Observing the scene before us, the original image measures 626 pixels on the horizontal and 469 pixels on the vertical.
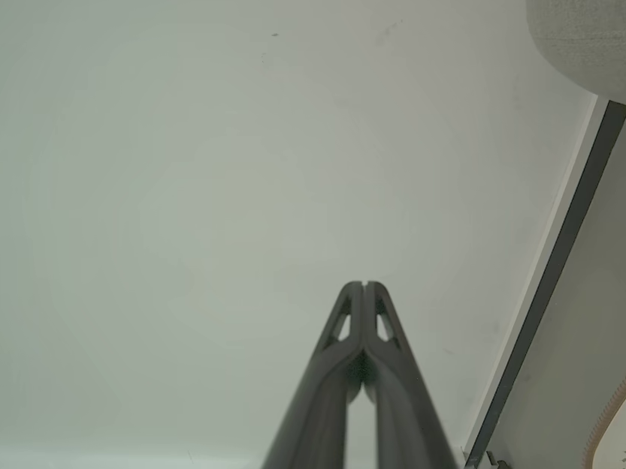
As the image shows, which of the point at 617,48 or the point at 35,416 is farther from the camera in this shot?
the point at 35,416

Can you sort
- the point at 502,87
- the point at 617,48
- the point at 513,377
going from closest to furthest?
1. the point at 617,48
2. the point at 502,87
3. the point at 513,377

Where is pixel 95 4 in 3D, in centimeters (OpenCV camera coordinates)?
(-30.1, -31.9, 57.1)

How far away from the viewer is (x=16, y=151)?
2.195 ft

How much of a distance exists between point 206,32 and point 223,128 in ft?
0.44

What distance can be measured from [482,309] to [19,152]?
0.91 meters

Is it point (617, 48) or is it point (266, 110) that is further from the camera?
point (266, 110)

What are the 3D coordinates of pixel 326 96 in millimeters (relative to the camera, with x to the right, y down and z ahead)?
(22, -217, 603)

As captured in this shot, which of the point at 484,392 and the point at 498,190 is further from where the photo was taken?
the point at 484,392

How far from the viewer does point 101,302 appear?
802 mm

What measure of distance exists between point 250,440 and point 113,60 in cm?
91.5

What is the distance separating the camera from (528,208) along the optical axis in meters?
0.66

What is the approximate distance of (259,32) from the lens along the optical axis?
574 millimetres

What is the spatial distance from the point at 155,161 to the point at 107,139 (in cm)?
7.7

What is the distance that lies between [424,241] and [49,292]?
0.76 meters

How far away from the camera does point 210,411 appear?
943mm

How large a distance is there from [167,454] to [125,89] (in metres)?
0.94

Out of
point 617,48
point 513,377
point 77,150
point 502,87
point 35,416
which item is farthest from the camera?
point 35,416

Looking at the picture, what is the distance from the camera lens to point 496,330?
788 millimetres

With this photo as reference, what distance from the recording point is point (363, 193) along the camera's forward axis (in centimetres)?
66.8

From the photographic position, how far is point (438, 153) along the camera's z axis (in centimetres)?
62.7

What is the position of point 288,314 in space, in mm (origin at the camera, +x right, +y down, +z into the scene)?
(-52, 171, 794)

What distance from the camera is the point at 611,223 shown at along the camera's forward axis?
58.5 cm
